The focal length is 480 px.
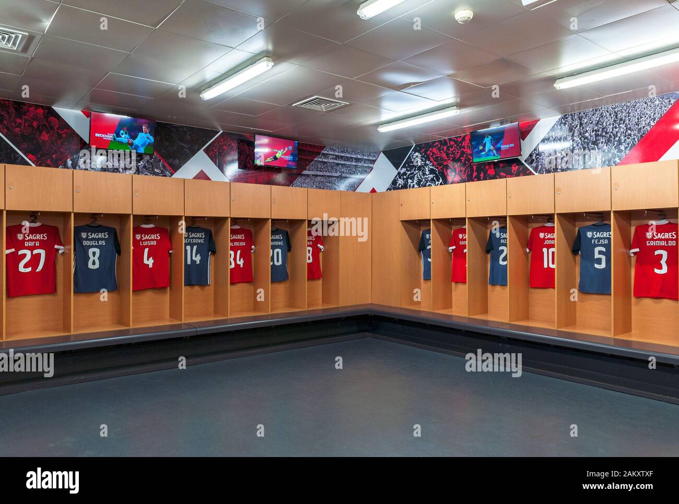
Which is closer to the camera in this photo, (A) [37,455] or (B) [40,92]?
(A) [37,455]

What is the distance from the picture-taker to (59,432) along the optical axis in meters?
3.48

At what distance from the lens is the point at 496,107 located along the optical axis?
19.2ft

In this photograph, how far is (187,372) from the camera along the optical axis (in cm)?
523

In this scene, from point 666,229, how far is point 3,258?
6.92m

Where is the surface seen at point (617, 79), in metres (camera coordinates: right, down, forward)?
(2.75, -1.71, 4.78)

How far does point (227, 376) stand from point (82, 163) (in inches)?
122

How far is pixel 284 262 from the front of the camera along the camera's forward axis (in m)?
7.33

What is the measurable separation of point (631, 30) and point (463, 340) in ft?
12.2

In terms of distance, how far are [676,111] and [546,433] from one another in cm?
388

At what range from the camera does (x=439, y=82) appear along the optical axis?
5.02 m

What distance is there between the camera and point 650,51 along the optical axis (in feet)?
13.8

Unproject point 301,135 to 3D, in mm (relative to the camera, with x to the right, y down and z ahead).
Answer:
(-582, -1770, 7328)

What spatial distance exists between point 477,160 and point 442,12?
12.5 feet

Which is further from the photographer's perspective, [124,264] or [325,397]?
[124,264]

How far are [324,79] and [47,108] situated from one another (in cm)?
328

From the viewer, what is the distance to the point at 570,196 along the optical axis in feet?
18.2

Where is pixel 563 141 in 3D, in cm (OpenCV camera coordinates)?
(285, -141, 615)

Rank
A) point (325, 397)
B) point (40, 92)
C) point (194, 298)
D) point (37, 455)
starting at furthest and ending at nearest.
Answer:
point (194, 298), point (40, 92), point (325, 397), point (37, 455)

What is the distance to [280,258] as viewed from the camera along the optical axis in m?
7.28

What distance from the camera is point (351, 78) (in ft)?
16.2

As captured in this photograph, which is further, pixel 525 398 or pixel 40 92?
pixel 40 92

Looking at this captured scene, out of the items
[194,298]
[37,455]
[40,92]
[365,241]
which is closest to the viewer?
[37,455]
